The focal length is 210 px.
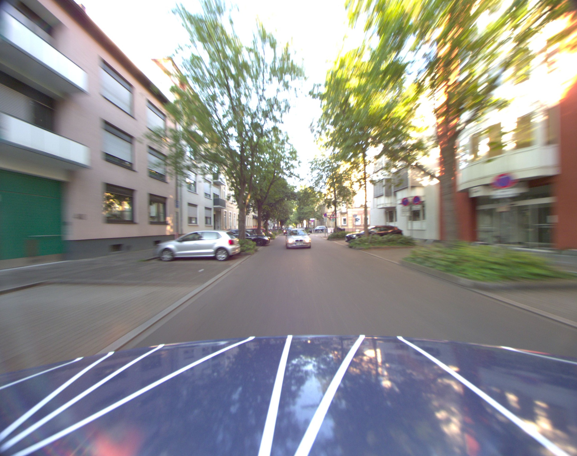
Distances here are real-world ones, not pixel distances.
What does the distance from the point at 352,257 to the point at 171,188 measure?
1373cm

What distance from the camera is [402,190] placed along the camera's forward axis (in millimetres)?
18445

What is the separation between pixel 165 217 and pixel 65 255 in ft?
24.4

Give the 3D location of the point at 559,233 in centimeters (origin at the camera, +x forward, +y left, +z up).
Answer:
(873, -1123, -23)

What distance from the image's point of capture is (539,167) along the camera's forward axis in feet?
29.0

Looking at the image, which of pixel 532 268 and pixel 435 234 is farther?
pixel 435 234

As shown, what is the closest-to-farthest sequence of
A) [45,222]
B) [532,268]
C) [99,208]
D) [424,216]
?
1. [532,268]
2. [45,222]
3. [99,208]
4. [424,216]

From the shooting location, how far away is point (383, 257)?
10.8m

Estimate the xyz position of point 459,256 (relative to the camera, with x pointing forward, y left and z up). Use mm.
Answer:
(6136, -4967, -822)

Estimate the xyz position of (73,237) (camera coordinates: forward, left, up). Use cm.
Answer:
(882, 878, -39)

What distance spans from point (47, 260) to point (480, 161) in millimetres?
22102

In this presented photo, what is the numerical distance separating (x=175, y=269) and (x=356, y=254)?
9.41m

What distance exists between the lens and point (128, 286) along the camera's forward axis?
6017 mm

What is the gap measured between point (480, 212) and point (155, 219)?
21283 mm

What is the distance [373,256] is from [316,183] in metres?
12.1

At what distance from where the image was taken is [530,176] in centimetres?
904

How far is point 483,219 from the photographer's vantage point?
13.1 metres

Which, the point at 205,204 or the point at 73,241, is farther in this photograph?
the point at 205,204

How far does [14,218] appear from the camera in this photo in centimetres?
724

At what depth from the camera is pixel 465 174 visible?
1189 cm

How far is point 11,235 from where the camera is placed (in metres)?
7.14

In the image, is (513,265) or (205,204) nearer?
(513,265)

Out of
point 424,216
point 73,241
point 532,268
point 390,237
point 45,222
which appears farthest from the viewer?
point 424,216
